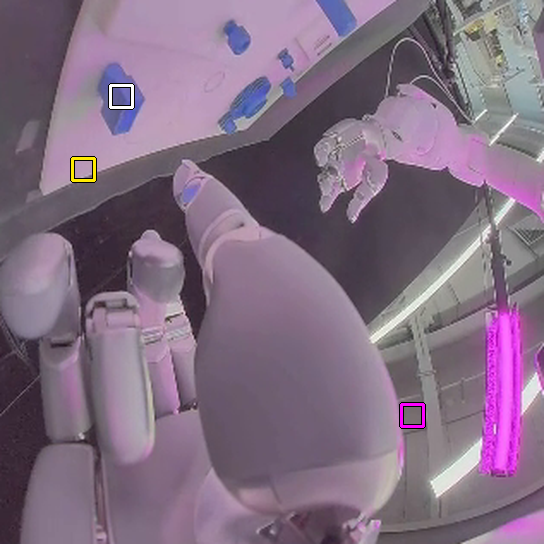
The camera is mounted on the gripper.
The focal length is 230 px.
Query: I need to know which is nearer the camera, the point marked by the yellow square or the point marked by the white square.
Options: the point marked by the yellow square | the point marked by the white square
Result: the point marked by the white square
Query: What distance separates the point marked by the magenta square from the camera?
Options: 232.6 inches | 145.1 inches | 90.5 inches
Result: 90.5 inches
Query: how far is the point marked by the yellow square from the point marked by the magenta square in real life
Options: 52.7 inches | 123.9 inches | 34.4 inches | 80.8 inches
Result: 123.9 inches
